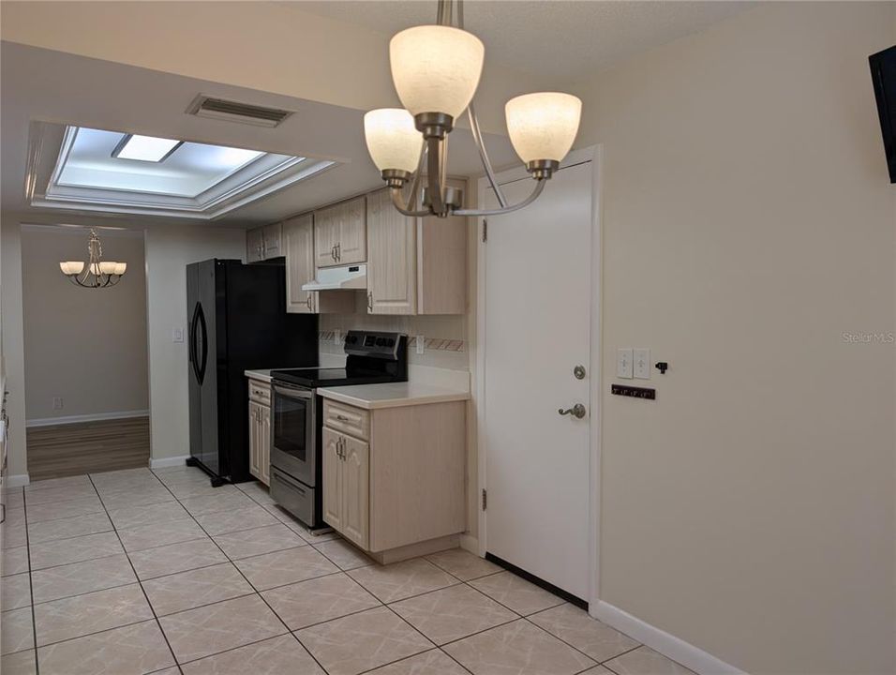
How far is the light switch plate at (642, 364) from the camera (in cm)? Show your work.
Endpoints: (641, 348), (641, 379)
Actual span ≈ 12.1 cm
Span in pixels = 379 - 348 = 31 px
Focal length ≈ 640 px
Depth = focal length · actual span / span in pixels = 640 · 12.1 / 31 = 249.8 cm
